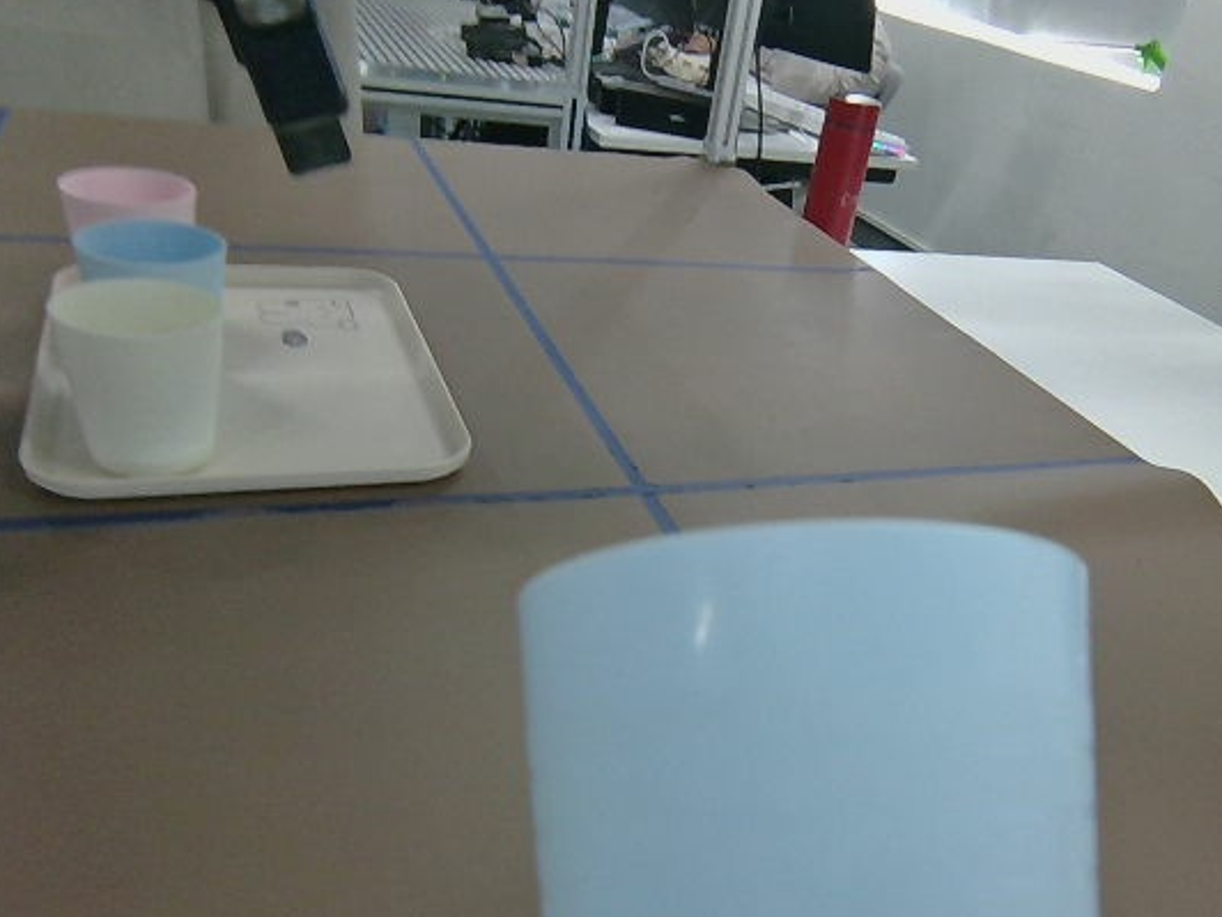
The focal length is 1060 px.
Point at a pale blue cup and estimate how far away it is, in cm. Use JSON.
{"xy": [136, 247], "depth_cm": 63.1}
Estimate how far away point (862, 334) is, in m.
0.92
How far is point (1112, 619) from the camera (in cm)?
59.3
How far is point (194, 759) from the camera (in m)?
0.39
